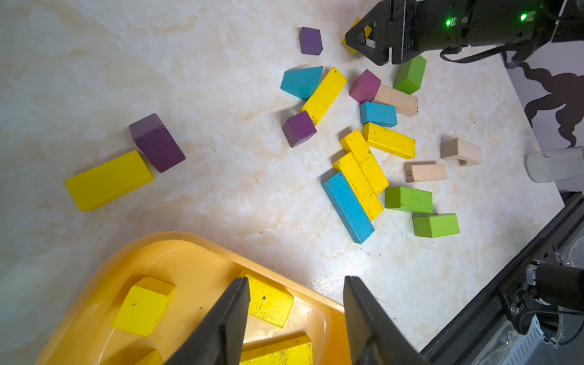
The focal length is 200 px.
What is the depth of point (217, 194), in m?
0.23
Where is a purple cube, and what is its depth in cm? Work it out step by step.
Position in the image: (299, 128)
Endpoints: (285, 135), (312, 121)
Span in pixels = √((312 − 285)² + (135 − 121)²) = 30 px
Physical span ≈ 3.8 cm
Distance from the camera = focal length × physical span / span in pixels = 200 × 3.8 / 30 = 25.3 cm
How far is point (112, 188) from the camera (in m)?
0.19
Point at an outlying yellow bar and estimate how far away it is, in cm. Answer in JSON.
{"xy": [116, 178], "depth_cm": 19.2}
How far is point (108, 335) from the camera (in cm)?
17.8
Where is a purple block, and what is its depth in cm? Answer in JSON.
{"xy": [153, 138], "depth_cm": 19.8}
